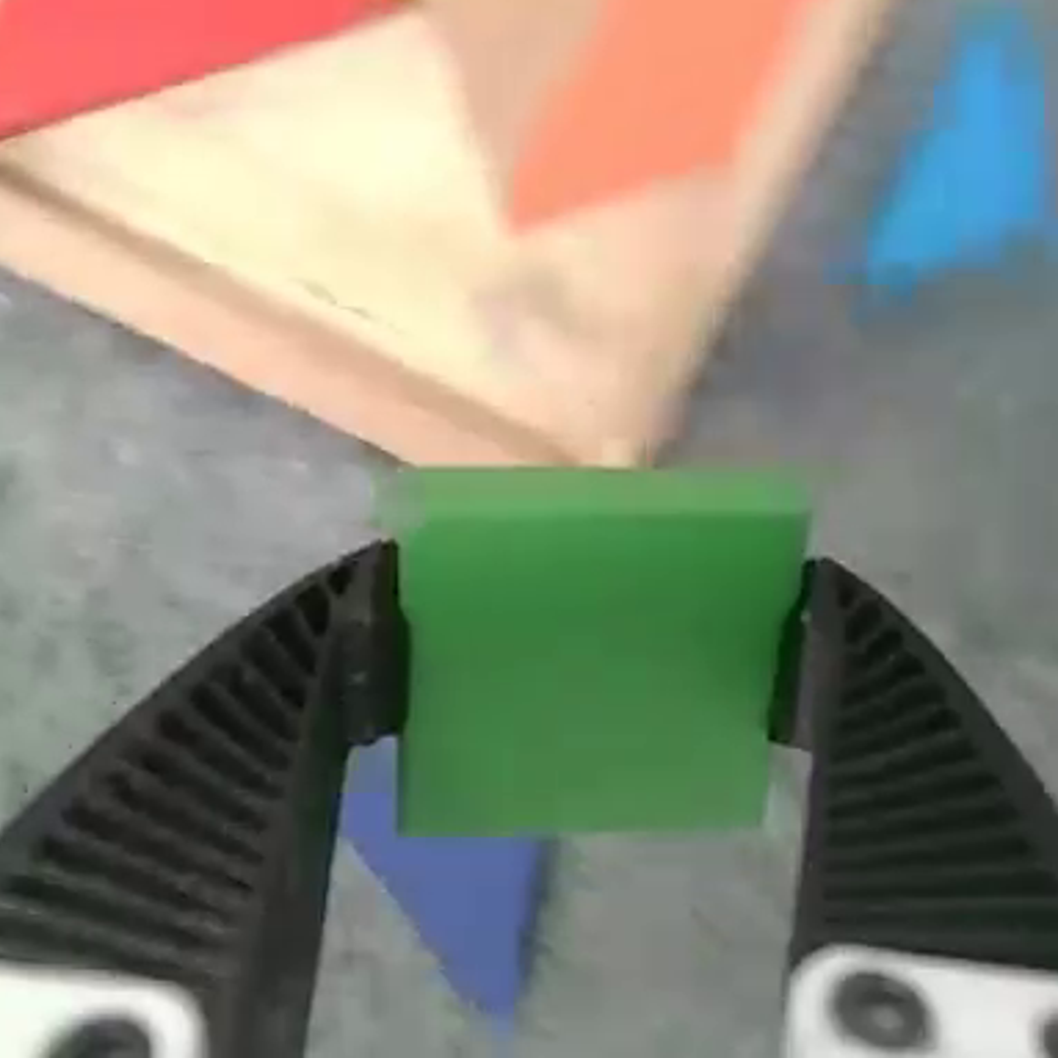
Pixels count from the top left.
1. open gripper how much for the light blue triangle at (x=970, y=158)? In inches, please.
0.9
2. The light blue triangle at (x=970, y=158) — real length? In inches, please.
1.5
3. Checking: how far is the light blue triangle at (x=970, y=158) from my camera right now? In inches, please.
7.6
